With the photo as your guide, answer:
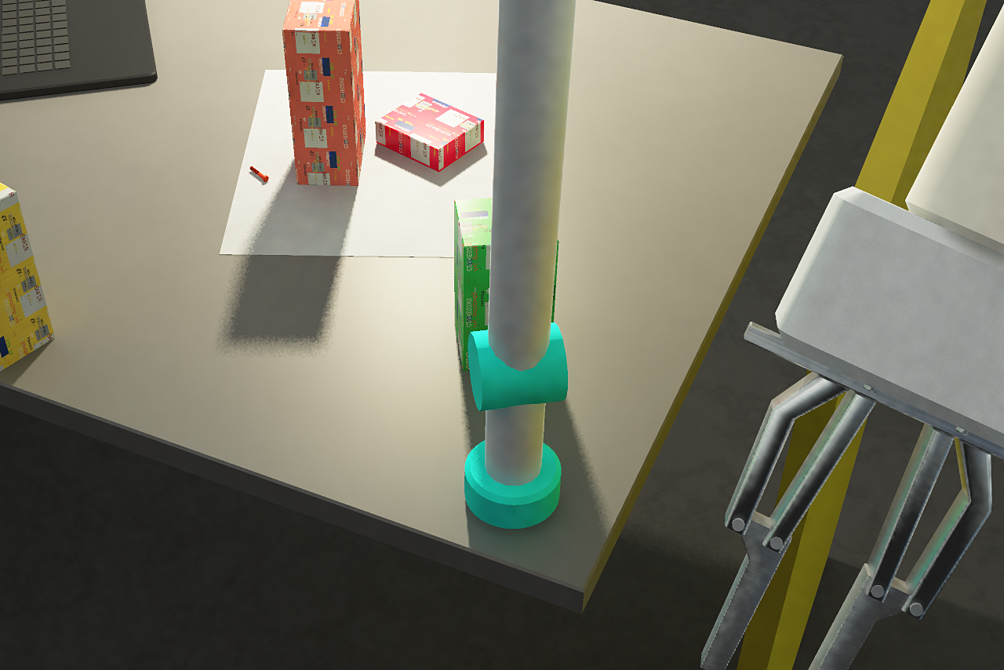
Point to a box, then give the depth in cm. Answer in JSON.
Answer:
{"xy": [430, 132], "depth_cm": 137.1}

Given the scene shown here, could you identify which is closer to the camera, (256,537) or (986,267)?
(986,267)

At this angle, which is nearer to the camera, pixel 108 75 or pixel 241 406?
pixel 241 406

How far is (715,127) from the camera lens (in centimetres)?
144.3

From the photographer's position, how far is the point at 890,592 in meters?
0.478

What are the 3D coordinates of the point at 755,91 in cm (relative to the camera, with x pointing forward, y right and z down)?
(150.2, 28.8, -27.6)

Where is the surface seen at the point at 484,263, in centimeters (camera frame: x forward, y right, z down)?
(106.4, -1.4, -5.7)

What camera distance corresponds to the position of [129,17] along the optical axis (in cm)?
157.5

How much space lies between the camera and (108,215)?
4.259 feet

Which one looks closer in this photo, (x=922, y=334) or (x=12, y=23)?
(x=922, y=334)

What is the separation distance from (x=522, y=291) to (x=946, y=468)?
160.1 cm

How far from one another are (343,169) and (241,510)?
0.977 m

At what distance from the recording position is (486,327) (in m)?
1.109

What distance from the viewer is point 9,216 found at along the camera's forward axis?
1.063 metres

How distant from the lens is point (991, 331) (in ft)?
1.442

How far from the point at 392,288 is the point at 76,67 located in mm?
525

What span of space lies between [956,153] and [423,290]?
2.664ft

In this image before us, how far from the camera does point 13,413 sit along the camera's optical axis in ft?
7.583
